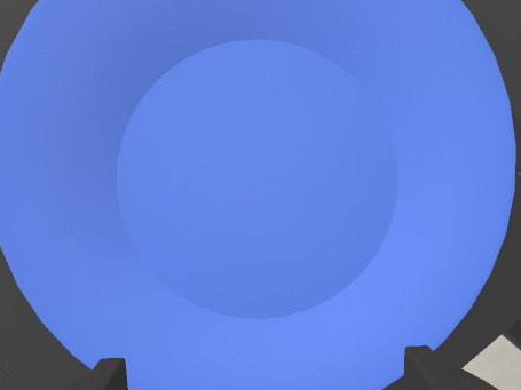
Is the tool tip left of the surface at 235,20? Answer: no
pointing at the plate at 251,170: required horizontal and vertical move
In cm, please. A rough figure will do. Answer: left 1 cm / up 3 cm
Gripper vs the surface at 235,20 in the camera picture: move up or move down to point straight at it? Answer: up
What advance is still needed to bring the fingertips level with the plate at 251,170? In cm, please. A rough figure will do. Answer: approx. 12 cm
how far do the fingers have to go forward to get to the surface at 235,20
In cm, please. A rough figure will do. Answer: approx. 12 cm
